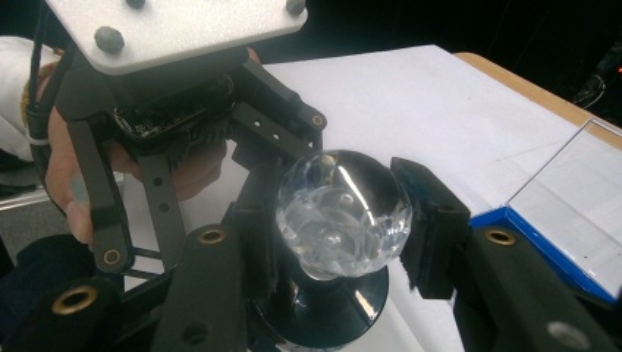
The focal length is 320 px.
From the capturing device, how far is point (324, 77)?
0.43m

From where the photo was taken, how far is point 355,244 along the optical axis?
7.9 centimetres

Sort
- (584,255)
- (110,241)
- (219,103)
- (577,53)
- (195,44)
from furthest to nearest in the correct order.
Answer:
(577,53) > (584,255) > (219,103) > (110,241) > (195,44)

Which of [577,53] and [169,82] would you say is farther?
[577,53]

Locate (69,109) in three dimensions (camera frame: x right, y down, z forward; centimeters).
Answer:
(-8.8, -2.4, 11.6)

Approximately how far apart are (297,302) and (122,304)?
0.173 ft

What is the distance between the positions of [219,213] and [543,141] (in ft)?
1.17

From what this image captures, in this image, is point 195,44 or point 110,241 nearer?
point 195,44

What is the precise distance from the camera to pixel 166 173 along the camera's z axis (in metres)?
0.12

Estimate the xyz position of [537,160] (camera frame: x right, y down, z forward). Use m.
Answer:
(0.236, -0.016, 0.329)

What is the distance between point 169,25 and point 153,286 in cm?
6.3

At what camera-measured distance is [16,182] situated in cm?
104.6

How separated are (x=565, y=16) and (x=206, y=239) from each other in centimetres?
152.1

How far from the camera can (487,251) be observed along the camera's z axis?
0.06 metres

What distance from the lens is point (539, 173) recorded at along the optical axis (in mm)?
243

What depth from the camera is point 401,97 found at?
40.6 cm

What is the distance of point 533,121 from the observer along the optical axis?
1.266 ft
